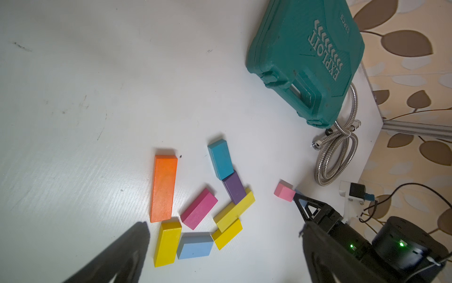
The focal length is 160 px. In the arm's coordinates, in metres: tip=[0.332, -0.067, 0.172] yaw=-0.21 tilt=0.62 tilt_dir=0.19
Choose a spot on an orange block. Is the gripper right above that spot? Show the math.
Orange block: pixel (165, 167)
Where the gripper would land: (166, 158)
Gap right in the picture ≈ -0.002 m
Gap up in the picture ≈ -0.012 m
Picture right, in the arm's axes = (cos(yaw), sin(yaw)) = (cos(-0.21), sin(-0.21)) = (0.978, -0.208)
Picture up, in the arm's axes = (-sin(yaw), cos(yaw)) = (0.208, 0.978)
Move = gap right * picture right + gap up * picture up = -0.002 * (0.978, -0.208) + (-0.012) * (0.208, 0.978) = (-0.004, -0.011) m
Goal = tip + move = (0.332, -0.067) + (-0.004, -0.011) = (0.328, -0.078) m
Length of the move = sqrt((-0.004)^2 + (-0.011)^2) = 0.012 m
Lined up (within 0.02 m)? 0.012 < 0.02, so yes
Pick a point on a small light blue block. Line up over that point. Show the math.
Small light blue block: pixel (195, 247)
Where the gripper would land: (166, 158)
Gap right in the picture ≈ 0.035 m
Gap up in the picture ≈ -0.159 m
Picture right, in the arm's axes = (cos(yaw), sin(yaw)) = (cos(-0.21), sin(-0.21)) = (0.978, -0.208)
Picture up, in the arm's axes = (-sin(yaw), cos(yaw)) = (0.208, 0.978)
Move = gap right * picture right + gap up * picture up = 0.035 * (0.978, -0.208) + (-0.159) * (0.208, 0.978) = (0.001, -0.163) m
Goal = tip + move = (0.332, -0.067) + (0.001, -0.163) = (0.333, -0.230) m
Length of the move = sqrt(0.001^2 + (-0.163)^2) = 0.163 m
Lined up already (within 0.02 m)? 0.163 >= 0.02, so no
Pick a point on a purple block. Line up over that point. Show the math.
Purple block: pixel (233, 183)
Where the gripper would land: (166, 158)
Gap right in the picture ≈ 0.112 m
Gap up in the picture ≈ -0.067 m
Picture right, in the arm's axes = (cos(yaw), sin(yaw)) = (cos(-0.21), sin(-0.21)) = (0.978, -0.208)
Picture up, in the arm's axes = (-sin(yaw), cos(yaw)) = (0.208, 0.978)
Move = gap right * picture right + gap up * picture up = 0.112 * (0.978, -0.208) + (-0.067) * (0.208, 0.978) = (0.096, -0.089) m
Goal = tip + move = (0.332, -0.067) + (0.096, -0.089) = (0.428, -0.156) m
Length of the move = sqrt(0.096^2 + (-0.089)^2) = 0.131 m
Lined up already (within 0.02 m)? 0.131 >= 0.02, so no
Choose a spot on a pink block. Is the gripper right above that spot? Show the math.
Pink block: pixel (201, 205)
Where the gripper would land: (166, 158)
Gap right in the picture ≈ 0.049 m
Gap up in the picture ≈ -0.088 m
Picture right, in the arm's axes = (cos(yaw), sin(yaw)) = (cos(-0.21), sin(-0.21)) = (0.978, -0.208)
Picture up, in the arm's axes = (-sin(yaw), cos(yaw)) = (0.208, 0.978)
Move = gap right * picture right + gap up * picture up = 0.049 * (0.978, -0.208) + (-0.088) * (0.208, 0.978) = (0.030, -0.096) m
Goal = tip + move = (0.332, -0.067) + (0.030, -0.096) = (0.362, -0.163) m
Length of the move = sqrt(0.030^2 + (-0.096)^2) = 0.101 m
Lined up (within 0.02 m)? 0.101 >= 0.02, so no
